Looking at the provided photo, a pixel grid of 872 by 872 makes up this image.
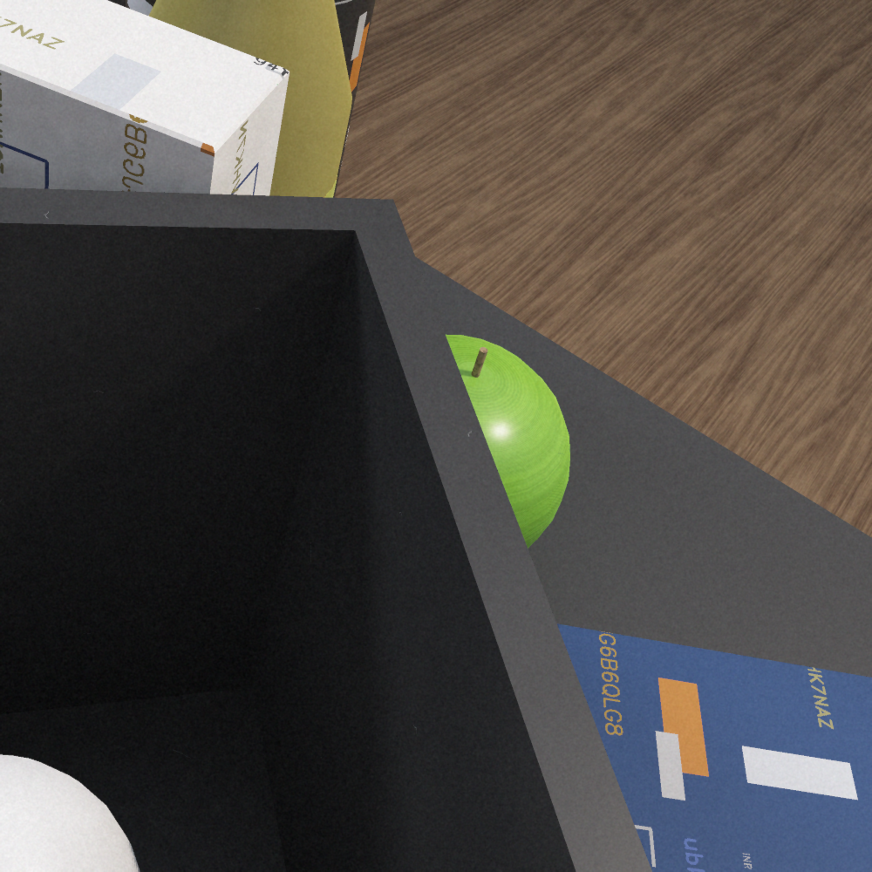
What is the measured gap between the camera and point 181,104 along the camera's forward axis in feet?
0.80

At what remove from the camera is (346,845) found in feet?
0.87

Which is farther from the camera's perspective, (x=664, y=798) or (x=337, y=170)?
(x=337, y=170)

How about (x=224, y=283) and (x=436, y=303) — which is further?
(x=436, y=303)

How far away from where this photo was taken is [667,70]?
2.78 meters

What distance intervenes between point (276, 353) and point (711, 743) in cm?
14.7

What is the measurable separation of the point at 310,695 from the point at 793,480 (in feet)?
5.68

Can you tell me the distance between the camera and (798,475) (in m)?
1.93

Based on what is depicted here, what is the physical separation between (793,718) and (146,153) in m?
0.21

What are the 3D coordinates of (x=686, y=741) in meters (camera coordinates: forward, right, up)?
(0.307, 0.062, -0.076)

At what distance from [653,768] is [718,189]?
2.31 meters

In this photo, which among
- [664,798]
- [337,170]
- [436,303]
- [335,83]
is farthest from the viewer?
[436,303]

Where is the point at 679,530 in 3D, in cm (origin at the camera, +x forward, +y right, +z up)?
(44.7, 8.8, -3.4)

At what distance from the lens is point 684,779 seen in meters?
0.30

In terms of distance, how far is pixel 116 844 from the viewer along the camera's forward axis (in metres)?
0.20

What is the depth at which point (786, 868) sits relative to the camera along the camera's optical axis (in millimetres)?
288

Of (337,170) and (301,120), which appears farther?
(337,170)

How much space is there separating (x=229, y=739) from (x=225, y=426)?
0.11m

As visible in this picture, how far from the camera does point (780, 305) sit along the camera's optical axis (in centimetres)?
224.1

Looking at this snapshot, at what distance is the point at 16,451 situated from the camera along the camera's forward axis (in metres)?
0.26

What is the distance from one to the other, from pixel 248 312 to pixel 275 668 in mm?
116

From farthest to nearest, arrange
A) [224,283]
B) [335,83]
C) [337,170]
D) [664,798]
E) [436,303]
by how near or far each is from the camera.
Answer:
1. [436,303]
2. [337,170]
3. [335,83]
4. [664,798]
5. [224,283]

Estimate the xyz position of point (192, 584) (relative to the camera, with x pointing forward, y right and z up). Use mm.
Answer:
(314, -62, -38)
